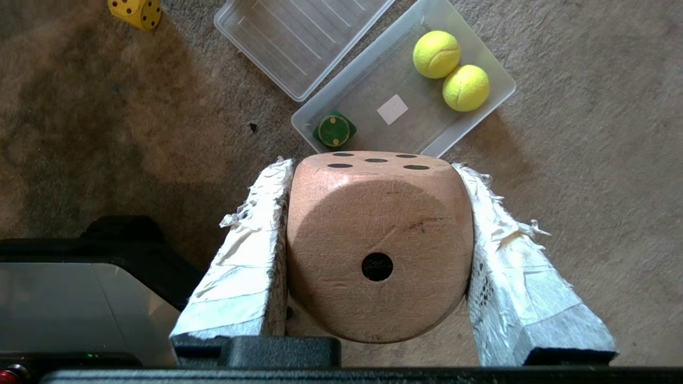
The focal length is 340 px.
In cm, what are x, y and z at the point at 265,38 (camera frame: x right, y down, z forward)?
(-12.2, -25.0, 54.5)

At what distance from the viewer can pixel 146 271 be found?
13.19 inches

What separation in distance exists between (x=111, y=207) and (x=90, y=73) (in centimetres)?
22.3

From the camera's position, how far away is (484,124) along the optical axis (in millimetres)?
557

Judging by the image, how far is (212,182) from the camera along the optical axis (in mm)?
578

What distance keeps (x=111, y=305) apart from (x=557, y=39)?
2.319 feet

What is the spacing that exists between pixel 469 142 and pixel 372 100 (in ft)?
0.567

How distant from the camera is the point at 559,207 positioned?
0.579 metres

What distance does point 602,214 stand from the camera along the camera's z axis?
583 mm

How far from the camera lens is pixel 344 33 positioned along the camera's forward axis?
1.781 feet

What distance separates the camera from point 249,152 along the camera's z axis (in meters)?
0.570

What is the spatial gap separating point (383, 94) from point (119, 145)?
17.64 inches

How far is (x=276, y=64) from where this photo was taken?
55.0 centimetres

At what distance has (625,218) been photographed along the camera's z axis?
0.586 m

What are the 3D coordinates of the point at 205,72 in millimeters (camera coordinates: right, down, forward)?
(-222, -199, 557)

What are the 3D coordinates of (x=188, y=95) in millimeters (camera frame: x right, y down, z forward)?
(-252, -163, 561)

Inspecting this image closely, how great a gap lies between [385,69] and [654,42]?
1.445 feet

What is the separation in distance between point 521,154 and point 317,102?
345mm
